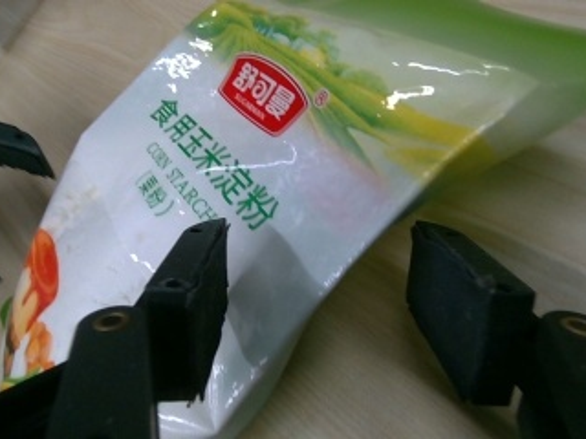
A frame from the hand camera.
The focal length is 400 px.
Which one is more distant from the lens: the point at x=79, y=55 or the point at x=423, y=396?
the point at x=79, y=55
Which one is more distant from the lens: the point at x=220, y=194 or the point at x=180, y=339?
the point at x=220, y=194
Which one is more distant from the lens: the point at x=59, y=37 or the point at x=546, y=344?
the point at x=59, y=37
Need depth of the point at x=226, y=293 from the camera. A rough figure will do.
about 9cm
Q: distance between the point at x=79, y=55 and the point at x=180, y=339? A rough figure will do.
about 27cm
